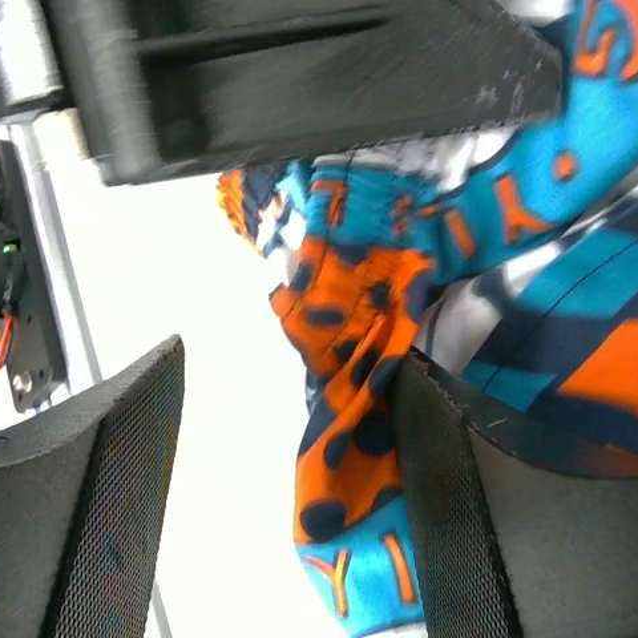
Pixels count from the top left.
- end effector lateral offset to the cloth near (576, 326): 7 centimetres right
